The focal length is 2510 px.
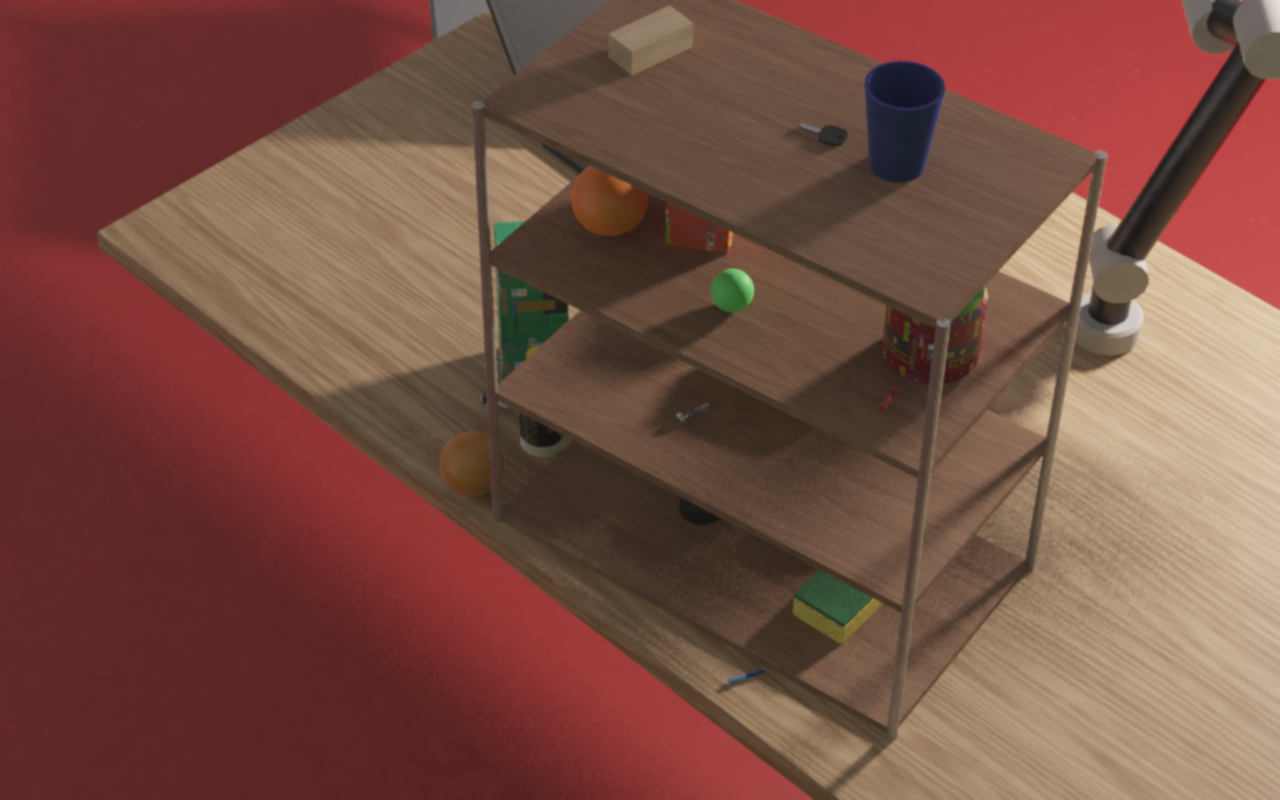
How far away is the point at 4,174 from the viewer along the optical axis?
13.560ft

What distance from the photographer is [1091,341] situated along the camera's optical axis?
2.831 m

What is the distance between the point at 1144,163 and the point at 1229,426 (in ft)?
4.870

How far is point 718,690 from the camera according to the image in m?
2.495

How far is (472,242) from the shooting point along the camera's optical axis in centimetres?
297.4

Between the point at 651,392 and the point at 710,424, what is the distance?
0.242ft

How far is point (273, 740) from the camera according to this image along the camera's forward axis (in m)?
3.307

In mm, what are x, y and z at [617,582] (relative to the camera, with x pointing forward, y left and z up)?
(2590, 23, -189)

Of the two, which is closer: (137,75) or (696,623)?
(696,623)

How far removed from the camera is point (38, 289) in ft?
12.904

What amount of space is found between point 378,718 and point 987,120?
1.432 m

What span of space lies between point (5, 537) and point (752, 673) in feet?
4.811

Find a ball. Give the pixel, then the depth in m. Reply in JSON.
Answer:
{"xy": [732, 290], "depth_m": 2.314}

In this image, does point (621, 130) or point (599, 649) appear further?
point (599, 649)

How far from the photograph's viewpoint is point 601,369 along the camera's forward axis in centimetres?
254.6

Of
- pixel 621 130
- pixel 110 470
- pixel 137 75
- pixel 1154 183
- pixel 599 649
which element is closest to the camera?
pixel 621 130

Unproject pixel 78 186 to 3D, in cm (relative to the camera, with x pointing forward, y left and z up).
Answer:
(411.3, 92.1, 35.0)

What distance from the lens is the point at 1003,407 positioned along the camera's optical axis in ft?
9.129

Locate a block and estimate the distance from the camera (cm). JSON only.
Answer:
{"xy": [650, 40], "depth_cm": 229.5}
